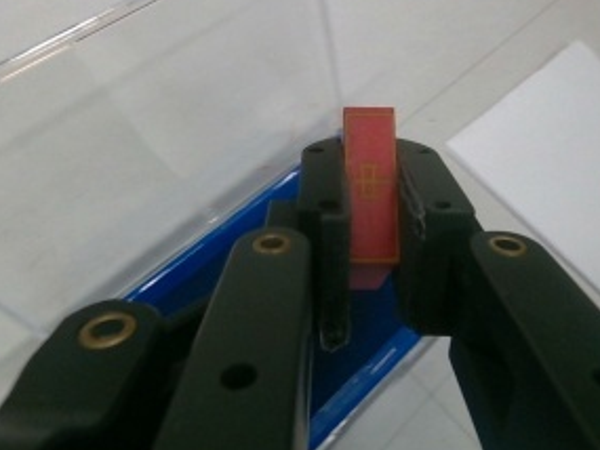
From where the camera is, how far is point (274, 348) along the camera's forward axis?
0.191 ft

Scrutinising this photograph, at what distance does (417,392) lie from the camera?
0.171m

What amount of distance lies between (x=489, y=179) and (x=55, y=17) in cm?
22.3

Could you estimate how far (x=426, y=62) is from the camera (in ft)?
0.758

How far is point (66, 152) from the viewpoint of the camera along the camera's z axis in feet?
0.665

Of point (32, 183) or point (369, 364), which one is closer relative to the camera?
point (369, 364)

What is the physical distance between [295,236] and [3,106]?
19.0 cm

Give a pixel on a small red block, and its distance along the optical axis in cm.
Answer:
[371, 194], 10.3 cm

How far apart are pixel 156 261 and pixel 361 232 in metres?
0.111

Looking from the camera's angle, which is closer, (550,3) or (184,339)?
(184,339)

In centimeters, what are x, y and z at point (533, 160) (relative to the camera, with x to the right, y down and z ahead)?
(11.2, -3.1, 21.0)

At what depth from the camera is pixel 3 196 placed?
0.636 feet

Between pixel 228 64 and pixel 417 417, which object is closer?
pixel 417 417

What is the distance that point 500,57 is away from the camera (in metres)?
0.234

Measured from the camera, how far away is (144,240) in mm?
190

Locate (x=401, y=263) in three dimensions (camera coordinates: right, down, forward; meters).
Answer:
(0.022, 0.008, 0.098)

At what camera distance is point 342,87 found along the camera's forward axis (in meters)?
0.223
